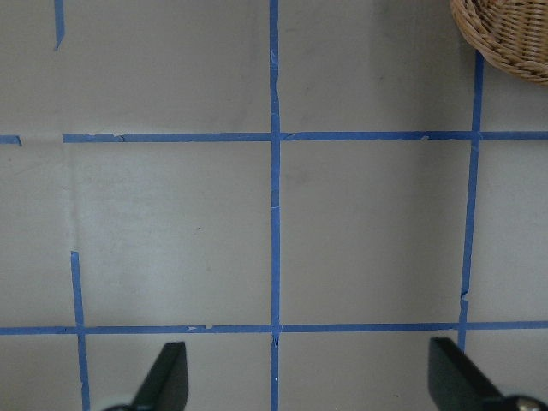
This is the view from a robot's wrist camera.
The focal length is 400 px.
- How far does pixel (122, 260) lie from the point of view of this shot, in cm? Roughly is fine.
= 48
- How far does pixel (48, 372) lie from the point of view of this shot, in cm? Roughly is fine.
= 50
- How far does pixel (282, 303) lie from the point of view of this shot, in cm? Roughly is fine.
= 49
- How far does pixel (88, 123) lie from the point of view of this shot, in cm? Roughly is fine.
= 46
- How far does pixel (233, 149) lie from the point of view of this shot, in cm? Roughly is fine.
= 46
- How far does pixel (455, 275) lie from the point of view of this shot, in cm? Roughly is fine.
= 49
